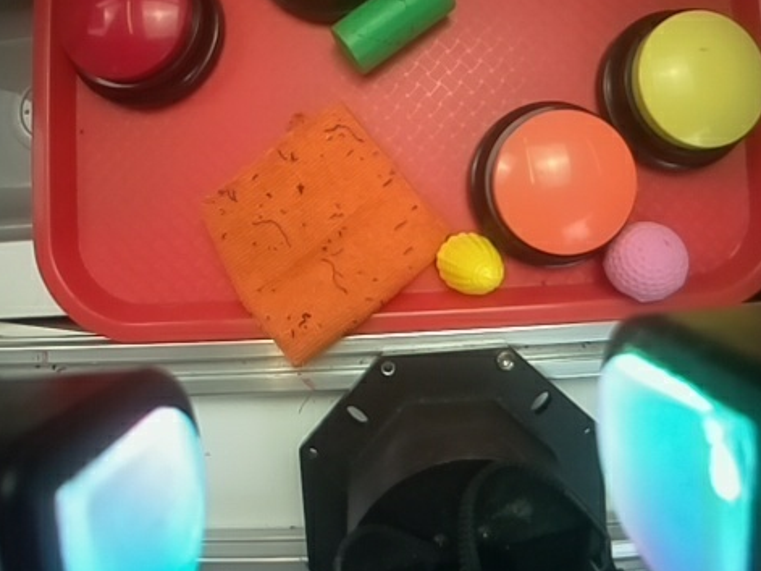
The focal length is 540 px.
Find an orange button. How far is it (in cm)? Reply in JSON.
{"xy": [566, 170], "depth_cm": 25.3}
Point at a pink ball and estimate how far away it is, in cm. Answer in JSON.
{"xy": [645, 259], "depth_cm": 25.1}
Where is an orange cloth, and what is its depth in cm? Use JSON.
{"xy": [322, 233], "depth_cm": 26.7}
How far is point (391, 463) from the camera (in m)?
0.212
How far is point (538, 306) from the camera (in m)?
0.273
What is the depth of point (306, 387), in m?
0.276
